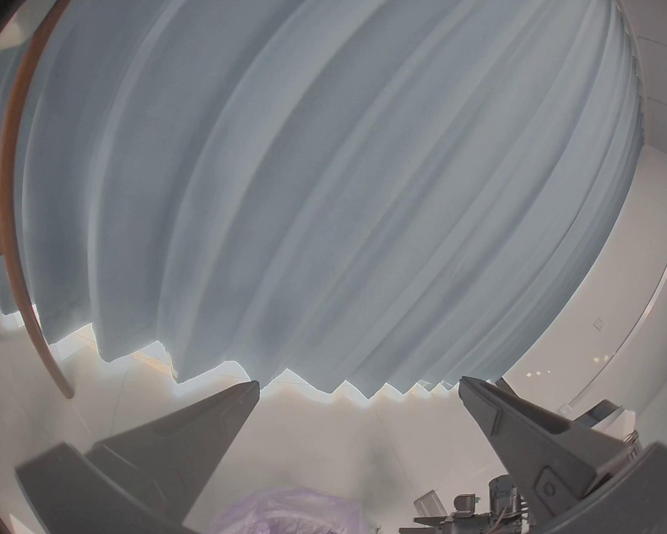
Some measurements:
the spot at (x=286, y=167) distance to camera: 30.7 centimeters.
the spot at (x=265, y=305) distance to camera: 45.4 centimeters.
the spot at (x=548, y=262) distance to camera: 62.5 centimeters.
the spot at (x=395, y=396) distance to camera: 78.9 centimeters.
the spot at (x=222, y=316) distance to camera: 42.7 centimeters.
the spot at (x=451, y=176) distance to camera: 39.5 centimeters.
